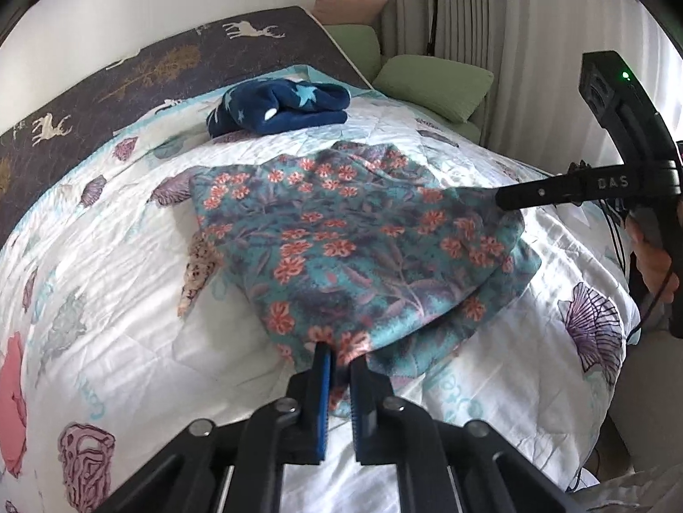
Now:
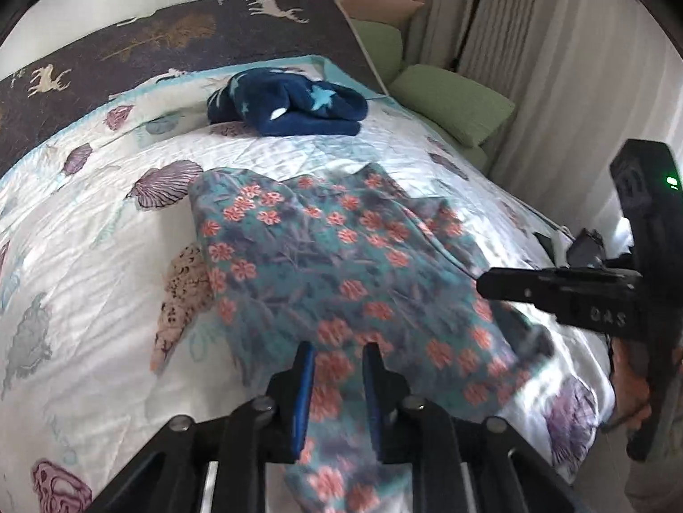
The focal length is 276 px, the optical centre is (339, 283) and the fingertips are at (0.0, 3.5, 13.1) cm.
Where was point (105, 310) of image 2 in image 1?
[136, 282]
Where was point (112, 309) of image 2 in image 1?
[143, 279]
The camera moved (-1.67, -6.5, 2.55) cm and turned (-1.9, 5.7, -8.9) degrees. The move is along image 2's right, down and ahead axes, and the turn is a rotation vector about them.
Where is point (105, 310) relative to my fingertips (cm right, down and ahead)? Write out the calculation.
Match in image 1: (136, 282)
Lens distortion: too large to triangulate
Depth ≈ 17.7 cm
Right of the camera ≈ -20.6 cm
Down from the camera ≈ 2.4 cm
From the fingertips = (right, down, depth) − fingertips = (-20.6, 2.4, 17.7) − (0.0, 3.5, 13.1) = (-20.6, -1.1, 4.6) cm
Between the fingers? no
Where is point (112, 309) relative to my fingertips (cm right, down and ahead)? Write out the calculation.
Match in image 1: (143, 279)
Lens distortion: too large to triangulate
Depth ≈ 17.9 cm
Right of the camera ≈ -19.7 cm
Down from the camera ≈ 2.3 cm
From the fingertips = (right, down, depth) − fingertips = (-19.7, 2.3, 17.9) − (0.0, 3.5, 13.1) = (-19.7, -1.2, 4.8) cm
Between the fingers? no
